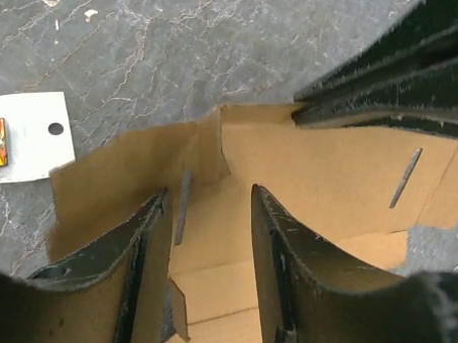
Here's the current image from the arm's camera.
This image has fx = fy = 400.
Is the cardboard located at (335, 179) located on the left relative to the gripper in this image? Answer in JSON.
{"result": false}
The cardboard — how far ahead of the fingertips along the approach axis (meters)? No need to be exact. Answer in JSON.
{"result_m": 0.03}
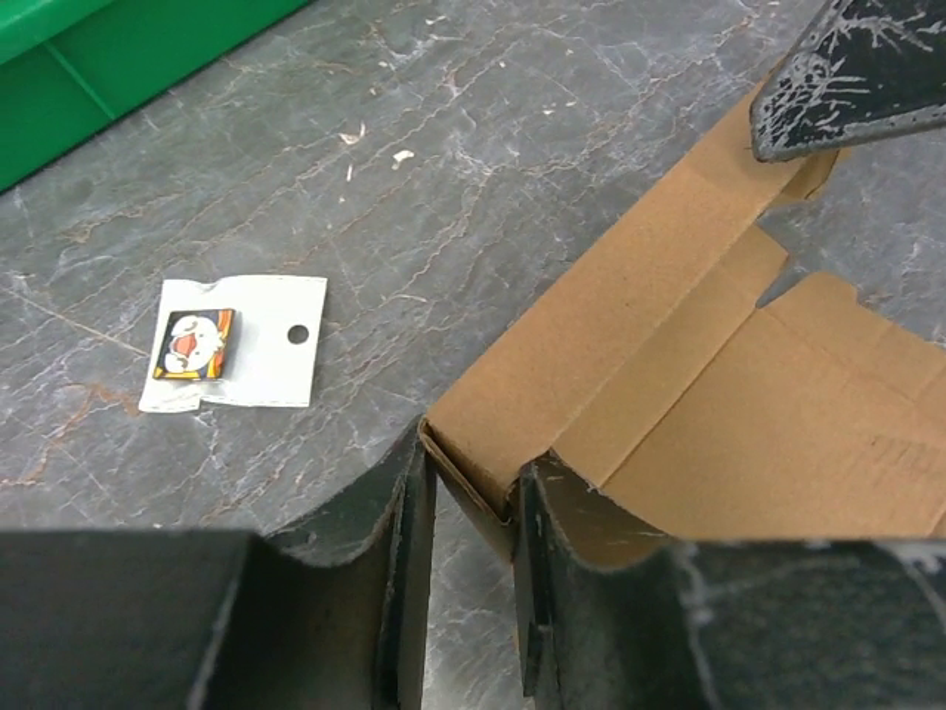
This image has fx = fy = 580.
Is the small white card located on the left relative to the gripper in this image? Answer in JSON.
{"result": true}
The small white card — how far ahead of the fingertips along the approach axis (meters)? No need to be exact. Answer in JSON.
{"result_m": 0.06}
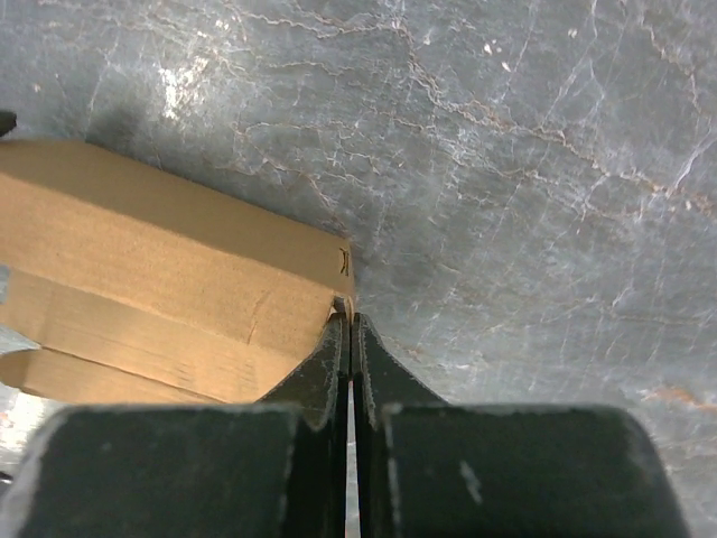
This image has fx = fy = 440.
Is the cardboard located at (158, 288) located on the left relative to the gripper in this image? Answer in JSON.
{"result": true}
